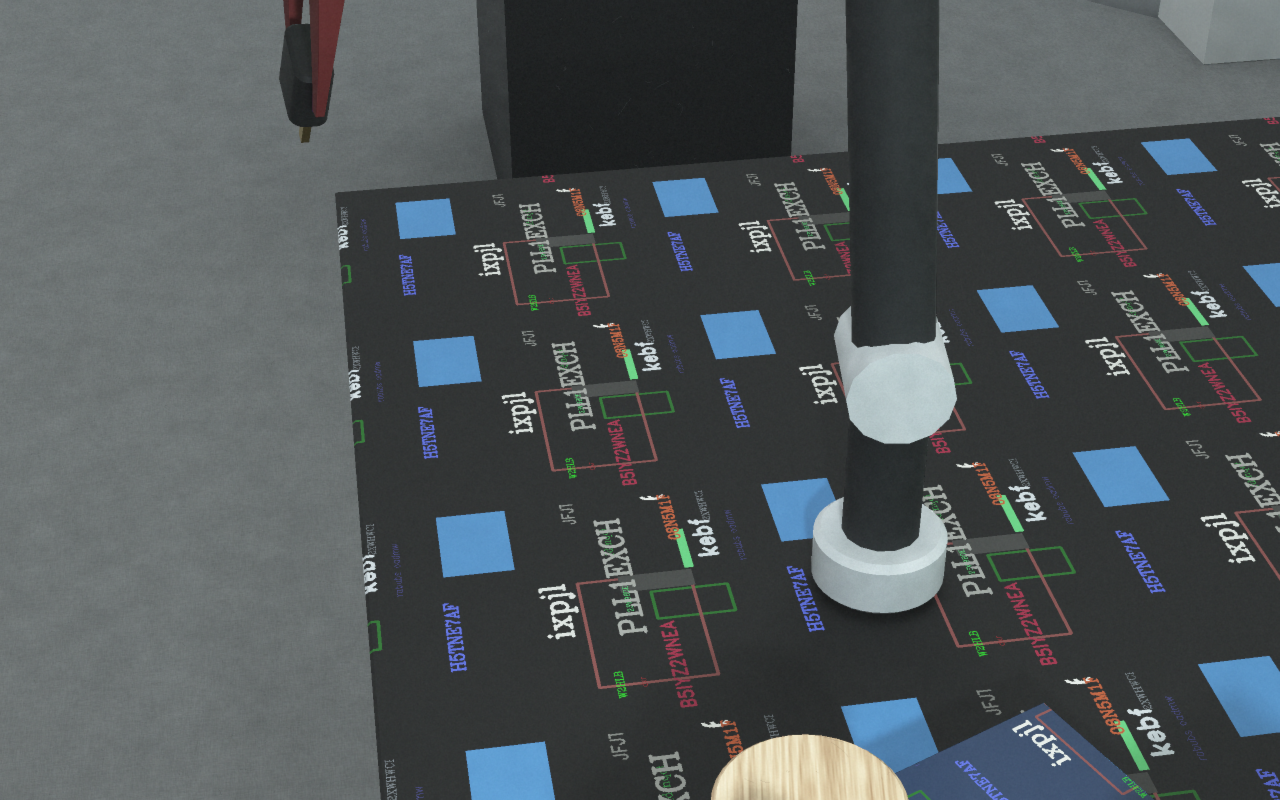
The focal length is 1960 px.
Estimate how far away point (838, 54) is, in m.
3.912
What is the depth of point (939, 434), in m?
1.242
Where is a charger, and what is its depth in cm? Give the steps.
Position in the image: (299, 80)
Endpoints: (306, 24), (306, 142)
Span in the image = 142 − 24 = 118 px
True span ≈ 5.8 cm
Depth = focal length × true span ÷ span in the image = 1960 × 5.8 ÷ 118 = 96.3 cm
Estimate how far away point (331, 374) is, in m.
2.966
